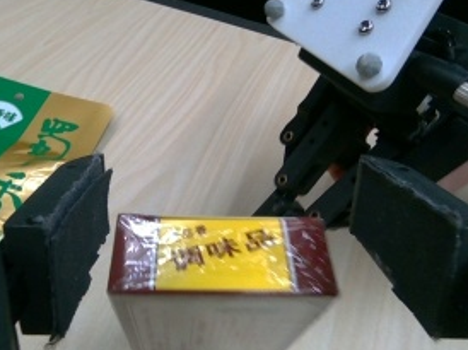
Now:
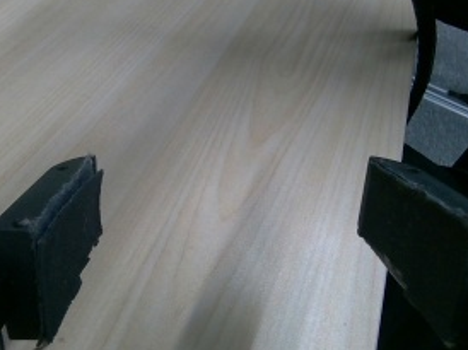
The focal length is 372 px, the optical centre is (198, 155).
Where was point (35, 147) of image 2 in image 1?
out of view
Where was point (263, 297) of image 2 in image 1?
out of view
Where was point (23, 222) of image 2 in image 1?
on the gripper
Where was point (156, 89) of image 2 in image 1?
out of view
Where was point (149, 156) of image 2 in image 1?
out of view
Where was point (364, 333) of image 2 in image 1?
out of view
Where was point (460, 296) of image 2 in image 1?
on the gripper
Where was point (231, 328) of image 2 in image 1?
out of view
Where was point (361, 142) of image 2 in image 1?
out of view
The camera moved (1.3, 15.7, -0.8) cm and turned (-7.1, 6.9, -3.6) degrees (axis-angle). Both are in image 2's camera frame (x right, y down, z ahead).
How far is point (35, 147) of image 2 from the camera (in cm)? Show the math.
Same point in image 1: out of view, so can't triangulate
Estimated depth ≈ 15.2 cm
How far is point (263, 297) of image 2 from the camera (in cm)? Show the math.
Same point in image 1: out of view, so can't triangulate
Estimated depth ≈ 13.5 cm
